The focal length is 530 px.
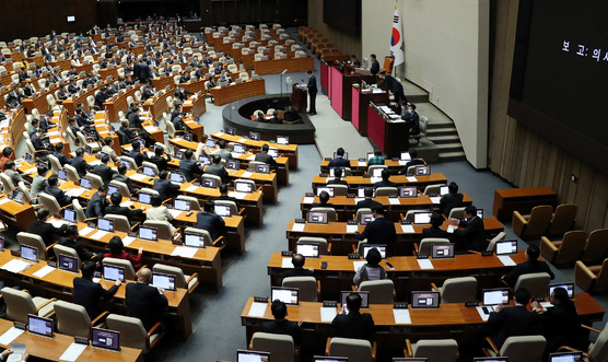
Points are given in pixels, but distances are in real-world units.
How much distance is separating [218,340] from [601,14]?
25.4ft

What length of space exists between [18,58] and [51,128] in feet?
38.8

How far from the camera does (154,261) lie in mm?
8311

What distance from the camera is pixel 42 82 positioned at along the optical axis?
63.8ft

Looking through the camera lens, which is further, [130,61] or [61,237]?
[130,61]

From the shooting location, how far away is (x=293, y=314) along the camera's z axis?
21.5 ft

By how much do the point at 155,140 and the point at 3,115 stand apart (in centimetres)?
502

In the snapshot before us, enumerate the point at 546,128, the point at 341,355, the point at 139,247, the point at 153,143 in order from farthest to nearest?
the point at 153,143, the point at 546,128, the point at 139,247, the point at 341,355

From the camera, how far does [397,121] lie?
13103 millimetres

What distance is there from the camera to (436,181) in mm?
11374

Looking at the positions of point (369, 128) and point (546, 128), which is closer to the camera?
point (546, 128)

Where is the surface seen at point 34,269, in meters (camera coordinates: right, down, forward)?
(-3.91, 1.28, 7.72)

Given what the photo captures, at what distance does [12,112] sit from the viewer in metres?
15.9

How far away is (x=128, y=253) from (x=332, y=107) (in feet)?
38.3

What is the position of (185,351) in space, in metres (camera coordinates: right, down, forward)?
(-1.58, 2.26, 7.09)

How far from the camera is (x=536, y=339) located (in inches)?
221

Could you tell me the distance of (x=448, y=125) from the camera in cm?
1464

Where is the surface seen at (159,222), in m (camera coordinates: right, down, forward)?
(-2.36, 0.68, 8.68)

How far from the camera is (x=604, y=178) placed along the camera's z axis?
9.29 meters

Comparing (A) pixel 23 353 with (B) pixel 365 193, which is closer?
(A) pixel 23 353

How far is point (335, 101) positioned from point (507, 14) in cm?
744

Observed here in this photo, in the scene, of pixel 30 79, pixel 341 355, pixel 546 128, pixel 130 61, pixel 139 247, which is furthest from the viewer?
pixel 130 61

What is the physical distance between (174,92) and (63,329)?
13.9 metres
